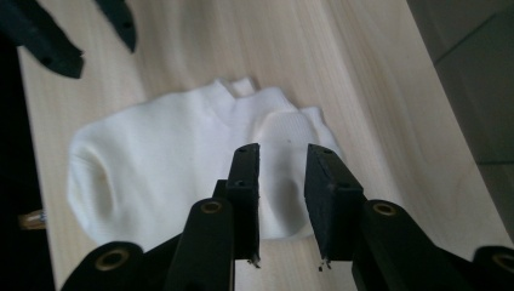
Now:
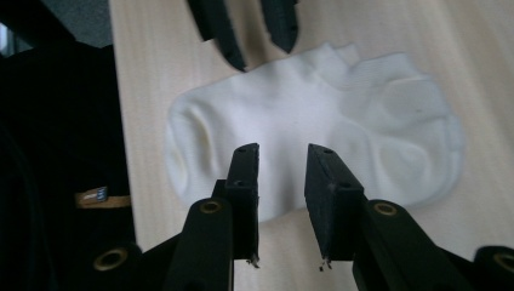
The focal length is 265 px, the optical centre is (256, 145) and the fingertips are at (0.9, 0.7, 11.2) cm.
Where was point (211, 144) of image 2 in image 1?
[111, 184]
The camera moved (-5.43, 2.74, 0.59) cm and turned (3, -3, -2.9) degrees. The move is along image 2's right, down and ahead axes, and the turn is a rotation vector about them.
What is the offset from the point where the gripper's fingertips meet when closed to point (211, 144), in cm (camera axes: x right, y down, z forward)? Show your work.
Match in image 1: (111, 184)
Lens distortion: small
Corrected for the turn = (111, 184) rotated by (-3, 3, 2.9) degrees = (125, 190)
Shift in x = 125 - 211 = -86 px
Pixels from centre = 125 - 256 = -131 px
Depth = (focal length · move right - pixels from centre · move ahead) / shift = (265 · (-5.43) - (-131) · 0.59) / (-86) = (-1438.95 - (-77.29)) / (-86) = -1361.66 / (-86) = 15.8 cm
Right of the camera = (x - centre x) · depth / focal length = (211 - 256) · 15.8 / 265 = -2.7 cm
Down from the camera = (y - centre y) · depth / focal length = (144 - 145) · 15.8 / 265 = -0.1 cm
Offset = (right, down, depth) - fingertips = (-2.7, -0.1, 15.8) - (0.9, 0.7, 11.2) = (-3.6, -0.8, 4.6) cm
Between the fingers? no
